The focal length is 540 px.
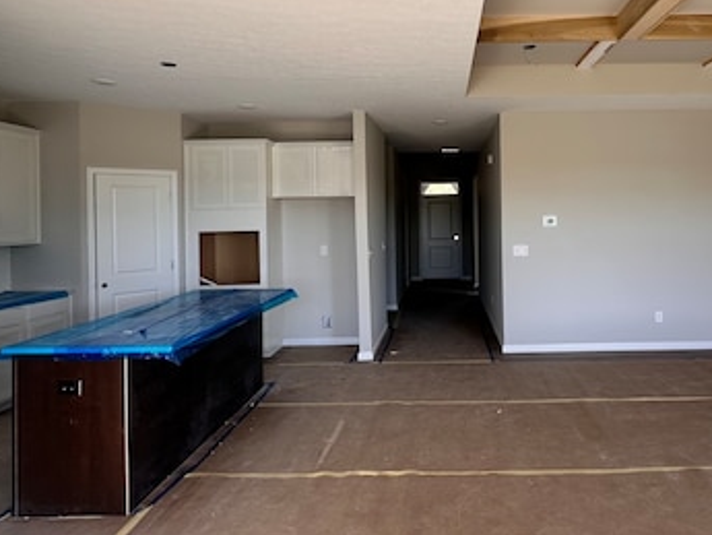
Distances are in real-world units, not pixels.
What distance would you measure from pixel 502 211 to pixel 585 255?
3.25ft

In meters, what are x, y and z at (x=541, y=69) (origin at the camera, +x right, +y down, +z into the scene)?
(1.71, -1.81, 4.58)

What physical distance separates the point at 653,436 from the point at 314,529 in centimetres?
221

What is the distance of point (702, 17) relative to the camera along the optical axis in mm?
3370

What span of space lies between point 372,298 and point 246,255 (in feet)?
5.48

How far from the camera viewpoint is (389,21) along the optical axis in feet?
9.22

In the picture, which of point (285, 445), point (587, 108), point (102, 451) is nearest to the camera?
point (102, 451)

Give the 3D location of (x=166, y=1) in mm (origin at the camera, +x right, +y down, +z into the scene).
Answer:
(-892, -1304, 2707)

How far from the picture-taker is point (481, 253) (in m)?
8.81

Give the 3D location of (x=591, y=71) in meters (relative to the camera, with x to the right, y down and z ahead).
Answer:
(2.13, -1.77, 4.45)

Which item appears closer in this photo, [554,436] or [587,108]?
[554,436]

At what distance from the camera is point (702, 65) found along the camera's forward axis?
13.8 feet

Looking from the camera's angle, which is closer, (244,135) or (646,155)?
(646,155)

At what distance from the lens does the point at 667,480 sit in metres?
2.84

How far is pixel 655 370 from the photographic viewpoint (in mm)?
4744

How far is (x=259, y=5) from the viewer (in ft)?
8.85

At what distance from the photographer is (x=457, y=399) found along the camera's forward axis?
441 cm

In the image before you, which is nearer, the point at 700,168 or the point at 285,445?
the point at 285,445

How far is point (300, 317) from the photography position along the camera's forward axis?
6631 millimetres

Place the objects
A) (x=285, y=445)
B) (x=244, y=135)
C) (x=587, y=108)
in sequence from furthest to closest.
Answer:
(x=244, y=135), (x=587, y=108), (x=285, y=445)

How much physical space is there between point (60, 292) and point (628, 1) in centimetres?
515

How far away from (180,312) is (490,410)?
232cm

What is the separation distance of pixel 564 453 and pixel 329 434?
1552 mm
